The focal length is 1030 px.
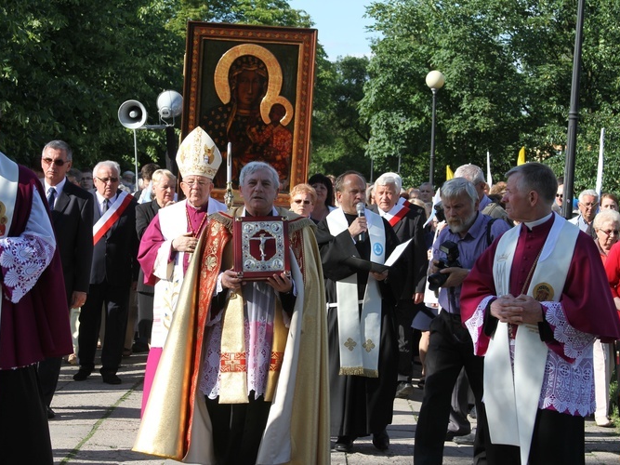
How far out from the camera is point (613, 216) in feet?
28.8

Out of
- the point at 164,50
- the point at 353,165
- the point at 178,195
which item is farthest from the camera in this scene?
the point at 353,165

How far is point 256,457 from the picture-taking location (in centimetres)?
587

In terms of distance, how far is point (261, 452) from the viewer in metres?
5.73

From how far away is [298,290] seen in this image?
5895 mm

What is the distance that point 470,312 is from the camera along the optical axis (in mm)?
5801

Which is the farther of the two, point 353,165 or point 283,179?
point 353,165

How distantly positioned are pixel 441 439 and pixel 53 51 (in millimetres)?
20680

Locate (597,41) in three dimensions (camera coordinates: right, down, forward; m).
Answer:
(10.60, -7.05, 37.82)

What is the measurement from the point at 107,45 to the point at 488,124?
18.3 m

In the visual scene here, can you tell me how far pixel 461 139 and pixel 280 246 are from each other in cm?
3691

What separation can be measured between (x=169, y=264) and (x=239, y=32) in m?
3.62

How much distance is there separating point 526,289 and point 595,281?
0.37 metres

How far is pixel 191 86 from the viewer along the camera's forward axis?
32.7ft

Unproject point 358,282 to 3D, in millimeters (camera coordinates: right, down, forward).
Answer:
(373, 384, 7910)

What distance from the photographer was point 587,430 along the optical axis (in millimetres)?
8915

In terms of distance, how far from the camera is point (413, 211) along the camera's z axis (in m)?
9.50

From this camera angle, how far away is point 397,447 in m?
7.89

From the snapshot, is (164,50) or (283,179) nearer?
(283,179)

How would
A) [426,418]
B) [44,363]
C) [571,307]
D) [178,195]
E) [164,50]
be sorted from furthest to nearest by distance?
[164,50]
[178,195]
[44,363]
[426,418]
[571,307]

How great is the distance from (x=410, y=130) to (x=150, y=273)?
3677 centimetres

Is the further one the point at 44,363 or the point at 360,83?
the point at 360,83

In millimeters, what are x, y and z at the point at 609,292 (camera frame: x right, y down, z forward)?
(1588, 318, 5438)
